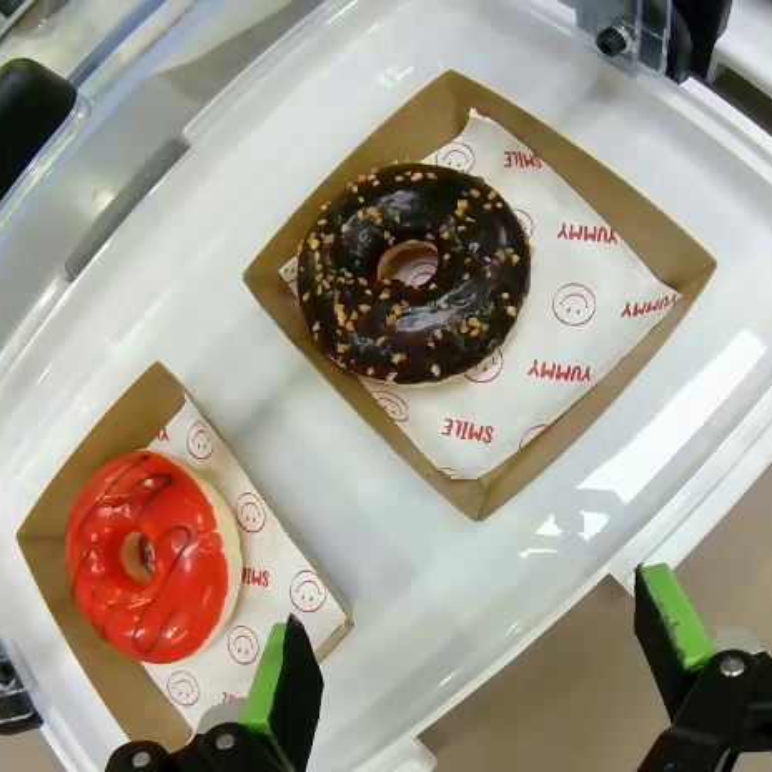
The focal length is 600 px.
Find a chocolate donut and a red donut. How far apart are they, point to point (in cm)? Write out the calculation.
Chocolate donut: pixel (395, 331), depth ≈ 21.3 cm
Red donut: pixel (150, 544), depth ≈ 24.0 cm
Gap in the image plane ≈ 13.7 cm
Depth gap = 24.0 − 21.3 = 2.7 cm
Total distance = √(gap in the image plane² + depth gap²) = √(13.7² + 2.7²) = 14.0 cm
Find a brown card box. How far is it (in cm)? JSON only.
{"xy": [435, 115], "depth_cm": 23.8}
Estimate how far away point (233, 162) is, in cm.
28.6
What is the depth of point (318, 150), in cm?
27.5
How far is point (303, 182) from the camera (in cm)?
27.4
